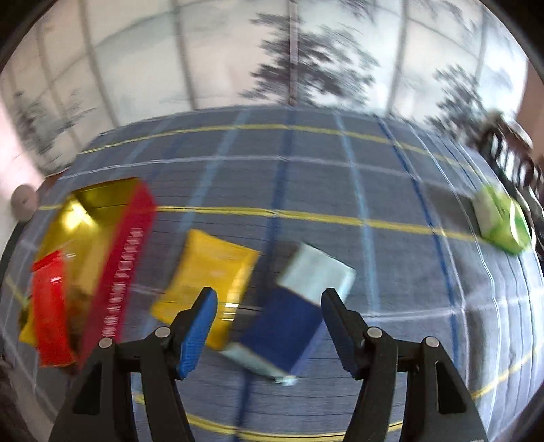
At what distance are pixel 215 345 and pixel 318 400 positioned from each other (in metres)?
0.097

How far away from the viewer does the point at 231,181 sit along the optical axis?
0.268m

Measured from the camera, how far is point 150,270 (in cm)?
19.5

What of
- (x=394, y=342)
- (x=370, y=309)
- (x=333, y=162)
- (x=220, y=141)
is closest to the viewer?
(x=394, y=342)

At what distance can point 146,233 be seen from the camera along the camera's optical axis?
0.714ft

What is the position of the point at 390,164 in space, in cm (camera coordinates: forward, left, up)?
(28.6, -20.1, 11.6)

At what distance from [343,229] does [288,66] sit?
81.4cm

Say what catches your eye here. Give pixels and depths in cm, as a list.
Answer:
- blue-and-white pack [292,316]: 15.1 cm

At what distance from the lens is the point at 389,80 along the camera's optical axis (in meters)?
0.643

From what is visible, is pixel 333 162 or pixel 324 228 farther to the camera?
pixel 333 162

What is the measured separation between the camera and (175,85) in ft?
2.428

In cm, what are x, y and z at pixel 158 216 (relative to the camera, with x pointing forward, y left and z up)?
(23.9, 13.9, 2.4)

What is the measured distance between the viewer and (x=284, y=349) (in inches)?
5.39

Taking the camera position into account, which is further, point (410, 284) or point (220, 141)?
point (220, 141)

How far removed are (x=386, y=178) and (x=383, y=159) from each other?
0.174ft

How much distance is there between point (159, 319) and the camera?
0.165 metres

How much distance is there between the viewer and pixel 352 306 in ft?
0.551

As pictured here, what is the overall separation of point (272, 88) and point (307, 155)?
68.6 cm
